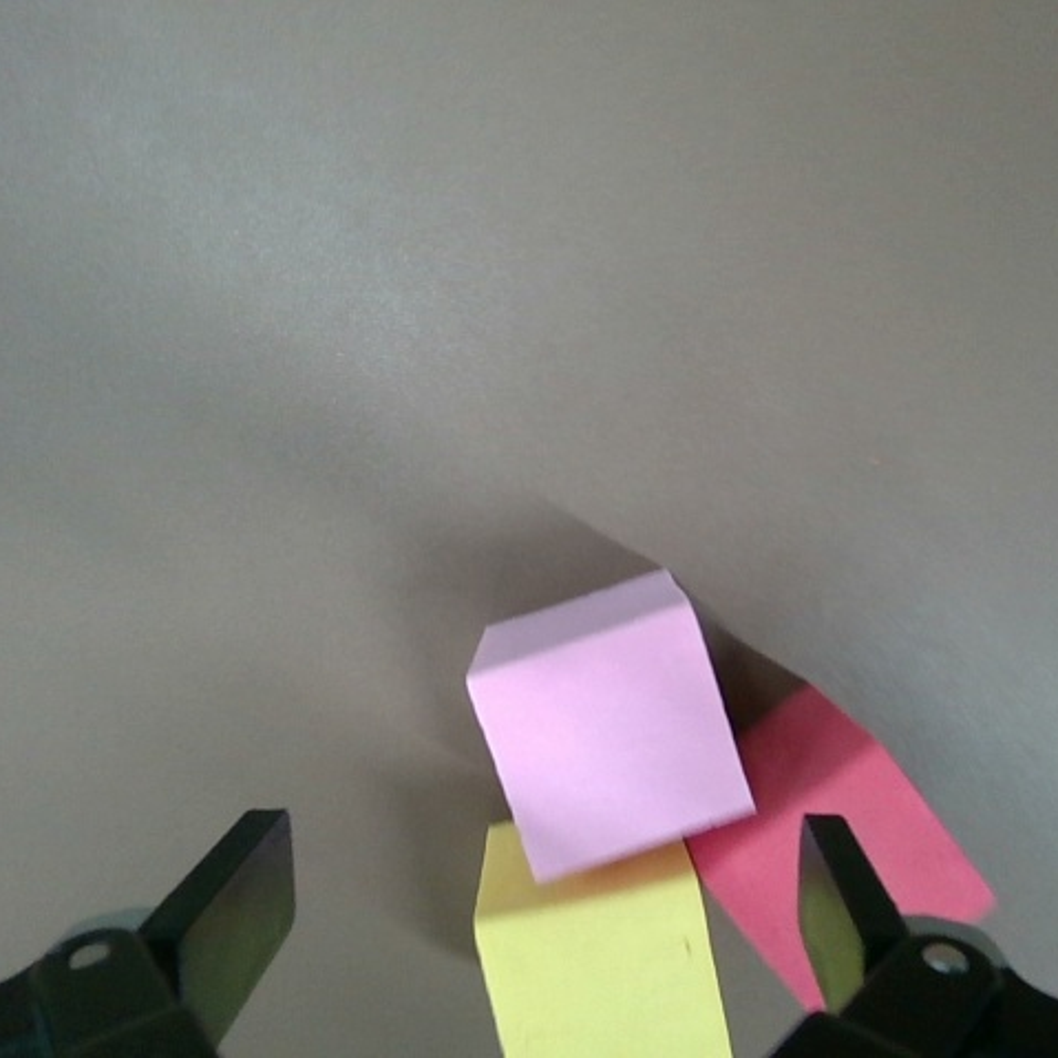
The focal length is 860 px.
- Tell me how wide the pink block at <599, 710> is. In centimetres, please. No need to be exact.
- About 6 centimetres
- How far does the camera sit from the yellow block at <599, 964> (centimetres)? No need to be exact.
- About 23 centimetres
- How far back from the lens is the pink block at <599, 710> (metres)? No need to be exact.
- About 0.22 metres
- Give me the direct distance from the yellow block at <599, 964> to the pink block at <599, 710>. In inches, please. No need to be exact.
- About 3 inches
